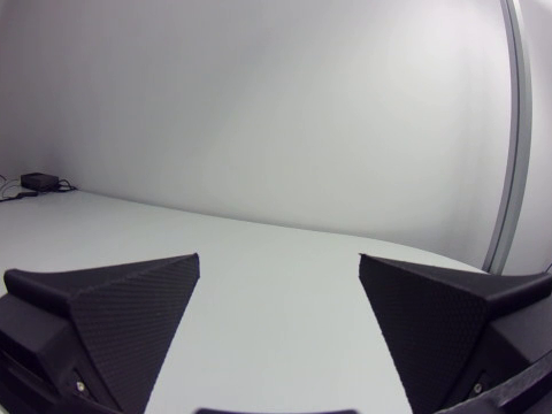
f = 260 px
Q1. am i right that the spot at (x=461, y=107) is further from camera than the spot at (x=85, y=155)
A1. No

Q2. Which sits in front relative to the camera, the spot at (x=189, y=41) or the spot at (x=289, y=253)?
A2. The spot at (x=289, y=253)

Q3. The spot at (x=102, y=82) is it farther from camera than the spot at (x=485, y=58)?
A3. Yes

